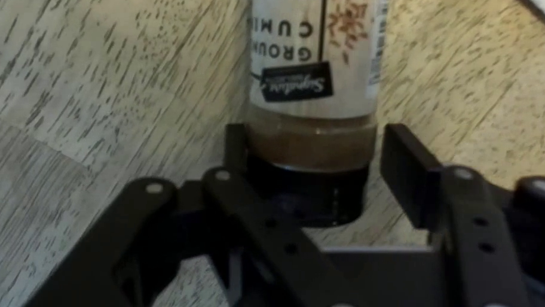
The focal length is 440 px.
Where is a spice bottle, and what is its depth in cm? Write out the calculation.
Location: (318, 35)
Opposite edges: (250, 52), (380, 66)
Apparent size = sqrt((380 - 250)^2 + (66 - 52)^2) = 131 px
Real size ≈ 4.2 cm
Depth = focal length * real size / apparent size = 440 * 4.2 / 131 = 14.1 cm
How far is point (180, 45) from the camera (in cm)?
16.8
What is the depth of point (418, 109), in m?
0.186
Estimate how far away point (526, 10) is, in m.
0.181
